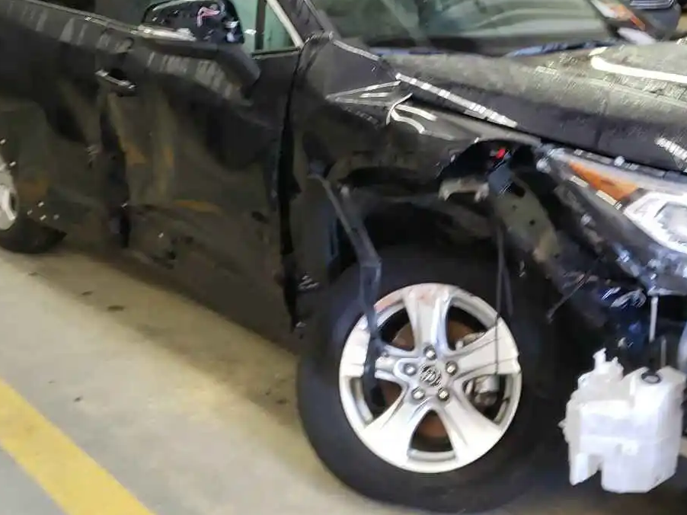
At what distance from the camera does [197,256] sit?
320 cm

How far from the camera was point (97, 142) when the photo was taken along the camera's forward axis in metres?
3.57

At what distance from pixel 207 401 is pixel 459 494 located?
1079mm

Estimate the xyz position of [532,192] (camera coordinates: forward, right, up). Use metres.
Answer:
(2.08, 0.42, 0.14)

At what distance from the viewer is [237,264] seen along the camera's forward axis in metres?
3.01

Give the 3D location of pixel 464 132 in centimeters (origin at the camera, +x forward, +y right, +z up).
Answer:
(215, 28, 29)

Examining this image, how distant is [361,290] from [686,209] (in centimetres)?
86

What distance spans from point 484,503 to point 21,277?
2701 millimetres

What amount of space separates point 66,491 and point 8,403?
626mm

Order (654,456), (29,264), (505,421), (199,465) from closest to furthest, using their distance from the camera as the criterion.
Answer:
1. (654,456)
2. (505,421)
3. (199,465)
4. (29,264)

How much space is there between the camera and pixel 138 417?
123 inches

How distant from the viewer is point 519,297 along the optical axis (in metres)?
2.25

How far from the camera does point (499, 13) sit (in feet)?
9.69

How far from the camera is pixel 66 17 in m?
3.65

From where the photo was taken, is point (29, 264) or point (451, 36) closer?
point (451, 36)

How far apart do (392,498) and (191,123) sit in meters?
1.31

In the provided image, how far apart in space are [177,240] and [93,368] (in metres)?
0.59

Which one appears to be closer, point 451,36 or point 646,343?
point 646,343

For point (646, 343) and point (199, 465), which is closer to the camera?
point (646, 343)

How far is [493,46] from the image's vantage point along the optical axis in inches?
108

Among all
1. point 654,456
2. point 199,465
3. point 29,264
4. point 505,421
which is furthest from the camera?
point 29,264

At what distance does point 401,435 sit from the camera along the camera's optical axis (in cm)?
250

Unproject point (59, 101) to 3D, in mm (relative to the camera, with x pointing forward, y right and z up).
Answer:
(3729, -1080, 595)
